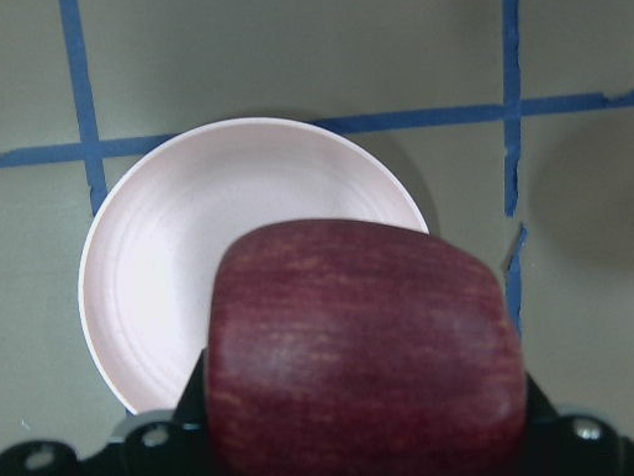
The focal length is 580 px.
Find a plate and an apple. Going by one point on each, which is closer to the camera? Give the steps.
Plate: at (226, 178), depth ≈ 32.7 cm
Apple: at (366, 392), depth ≈ 10.9 cm
Comparison: 10.9 < 32.7
Closer to the camera: apple
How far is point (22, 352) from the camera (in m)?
0.347
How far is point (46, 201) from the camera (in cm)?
32.9
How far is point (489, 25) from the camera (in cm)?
32.4
